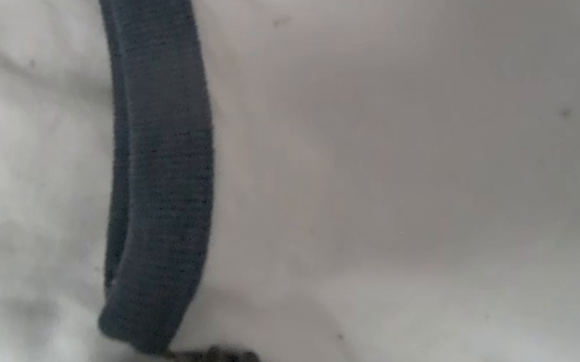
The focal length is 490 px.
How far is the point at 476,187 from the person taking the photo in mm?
134

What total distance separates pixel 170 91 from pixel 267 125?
2.5 centimetres

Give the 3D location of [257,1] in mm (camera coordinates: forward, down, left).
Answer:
(110, -40, 8)

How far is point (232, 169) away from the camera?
118 mm

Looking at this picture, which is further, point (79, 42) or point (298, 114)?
point (298, 114)

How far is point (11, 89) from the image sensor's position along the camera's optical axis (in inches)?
3.75

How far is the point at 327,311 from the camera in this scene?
0.133 metres

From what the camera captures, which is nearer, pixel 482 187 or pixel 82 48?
pixel 82 48

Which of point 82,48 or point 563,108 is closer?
point 82,48

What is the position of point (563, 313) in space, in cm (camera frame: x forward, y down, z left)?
(14.7, 3.2, -7.2)

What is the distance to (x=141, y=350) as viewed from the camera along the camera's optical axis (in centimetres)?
12.2

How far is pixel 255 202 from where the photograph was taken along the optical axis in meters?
0.122

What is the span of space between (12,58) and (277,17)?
0.059 m

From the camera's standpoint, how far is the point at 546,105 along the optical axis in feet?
0.441

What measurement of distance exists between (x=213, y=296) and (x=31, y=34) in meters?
0.072

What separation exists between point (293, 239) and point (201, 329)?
0.031 meters

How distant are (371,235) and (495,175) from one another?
0.036 metres

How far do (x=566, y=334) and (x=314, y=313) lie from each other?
7.1cm

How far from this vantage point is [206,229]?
0.119 metres

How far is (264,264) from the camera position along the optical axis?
12.6cm

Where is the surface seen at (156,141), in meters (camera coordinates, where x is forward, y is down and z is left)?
(0.110, -0.009, 0.031)
